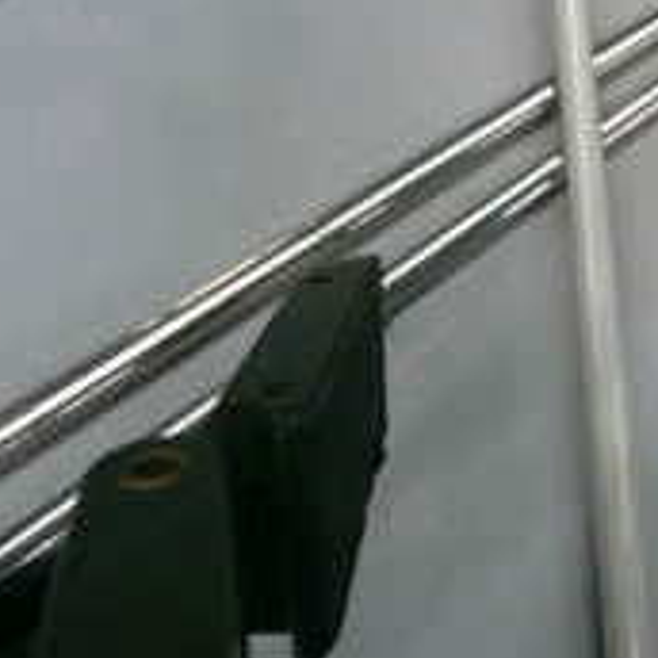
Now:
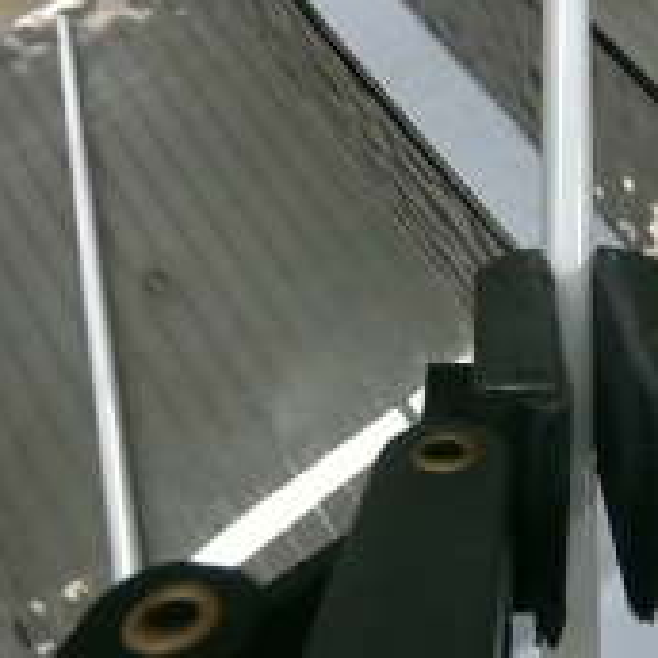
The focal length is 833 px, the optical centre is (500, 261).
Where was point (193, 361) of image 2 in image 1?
out of view
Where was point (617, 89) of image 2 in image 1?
out of view
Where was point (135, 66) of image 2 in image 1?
out of view
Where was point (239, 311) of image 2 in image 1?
out of view
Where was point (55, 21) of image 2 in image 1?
out of view
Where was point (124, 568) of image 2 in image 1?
out of view
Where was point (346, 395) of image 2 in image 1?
out of view
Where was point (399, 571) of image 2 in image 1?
on the gripper
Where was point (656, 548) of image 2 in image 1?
on the gripper
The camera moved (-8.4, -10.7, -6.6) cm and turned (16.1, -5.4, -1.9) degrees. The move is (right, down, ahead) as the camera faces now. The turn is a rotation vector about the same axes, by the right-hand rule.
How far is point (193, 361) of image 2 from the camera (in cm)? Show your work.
In image 1: out of view, so can't triangulate
Estimated depth: about 25.2 cm
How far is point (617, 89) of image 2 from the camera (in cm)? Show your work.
In image 1: out of view, so can't triangulate
Estimated depth: about 21.8 cm
